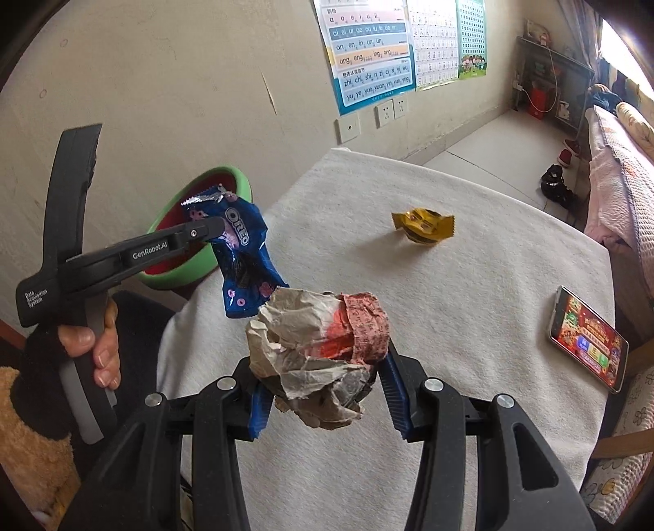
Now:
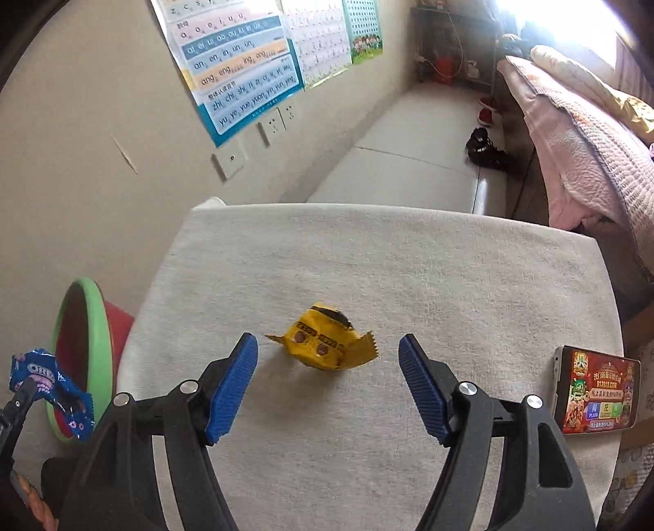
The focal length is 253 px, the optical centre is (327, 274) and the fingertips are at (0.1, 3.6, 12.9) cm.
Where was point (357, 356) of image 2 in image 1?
[443, 228]
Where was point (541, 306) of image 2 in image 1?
[552, 262]
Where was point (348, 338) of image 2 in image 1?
[440, 219]
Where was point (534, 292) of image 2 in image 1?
[549, 252]
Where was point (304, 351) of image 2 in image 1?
[414, 224]
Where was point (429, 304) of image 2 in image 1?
[483, 234]
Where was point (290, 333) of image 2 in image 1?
[407, 214]
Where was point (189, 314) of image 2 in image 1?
[326, 203]
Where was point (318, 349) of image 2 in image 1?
[422, 225]
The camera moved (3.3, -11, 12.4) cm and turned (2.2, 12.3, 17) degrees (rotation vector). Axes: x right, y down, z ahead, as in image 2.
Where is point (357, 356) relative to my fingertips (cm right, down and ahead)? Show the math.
Match in image 1: (443, 228)
Lens distortion: too large to triangulate
Estimated depth ≈ 14.0 cm
Right of the camera ≈ 1.7 cm
Down from the camera ≈ 4.7 cm
From the fingertips = (right, down, depth) - fingertips = (1.7, 4.7, 14.0) - (0.1, 3.6, 12.9) = (1.6, 1.1, 1.1) cm
Between the fingers? maybe
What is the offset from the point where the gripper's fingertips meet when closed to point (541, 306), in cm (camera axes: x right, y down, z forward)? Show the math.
Match in image 1: (552, 262)
Lens distortion: too large to triangulate
Estimated depth ≈ 15.8 cm
Right of the camera ≈ 18.6 cm
Down from the camera ≈ 2.8 cm
From the fingertips = (right, down, depth) - fingertips = (18.6, 2.8, 15.8) - (0.1, 3.6, 12.9) = (18.5, -0.8, 2.9) cm
Between the fingers? no
